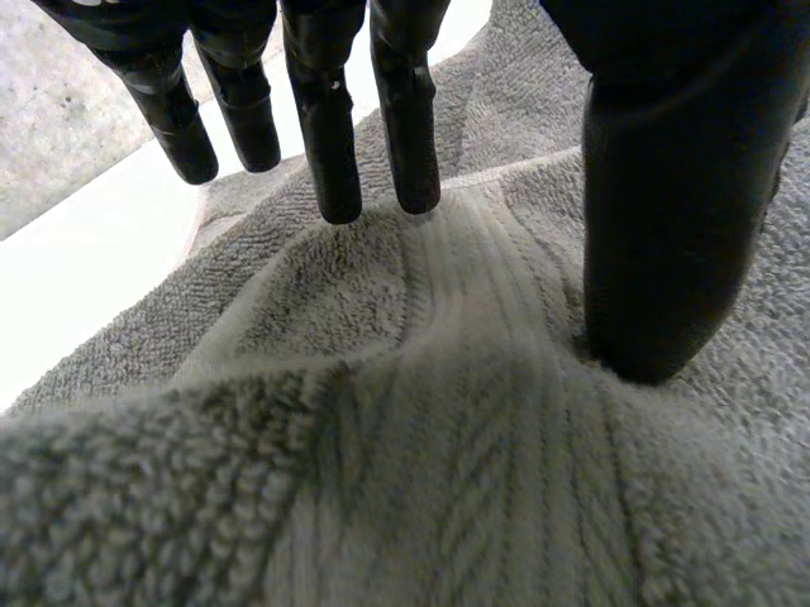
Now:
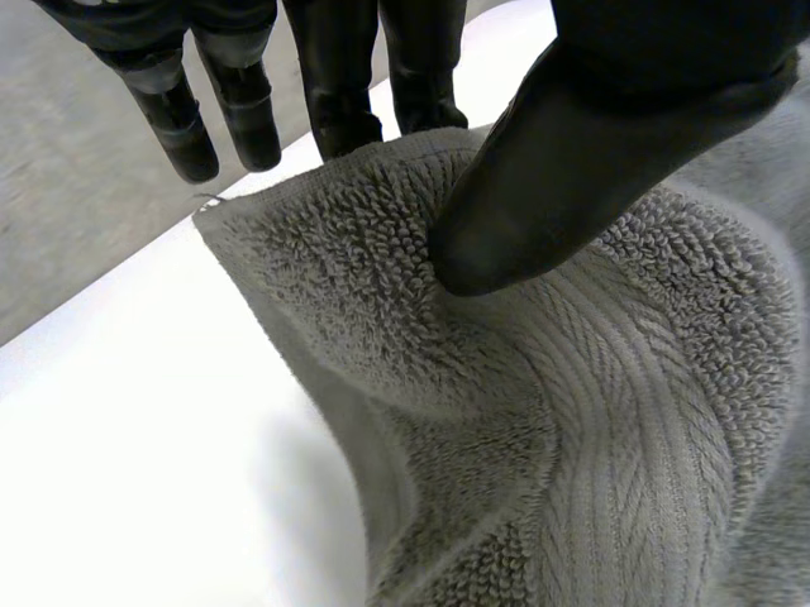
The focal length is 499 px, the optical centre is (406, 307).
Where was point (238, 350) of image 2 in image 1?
out of view
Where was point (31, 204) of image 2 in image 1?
out of view
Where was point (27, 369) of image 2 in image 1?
out of view
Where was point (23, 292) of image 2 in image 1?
out of view
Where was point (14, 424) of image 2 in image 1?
out of view
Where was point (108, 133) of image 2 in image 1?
out of view
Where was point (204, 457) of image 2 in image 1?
out of view
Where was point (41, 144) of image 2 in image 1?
out of view
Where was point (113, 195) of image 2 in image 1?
out of view
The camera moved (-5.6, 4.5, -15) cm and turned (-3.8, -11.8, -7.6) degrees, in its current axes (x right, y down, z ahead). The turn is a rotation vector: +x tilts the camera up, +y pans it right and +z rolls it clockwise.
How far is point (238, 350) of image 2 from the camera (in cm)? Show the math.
In image 1: out of view, so can't triangulate
Depth ≈ 41.2 cm
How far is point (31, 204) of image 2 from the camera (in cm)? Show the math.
In image 1: out of view, so can't triangulate
Depth ≈ 55.8 cm
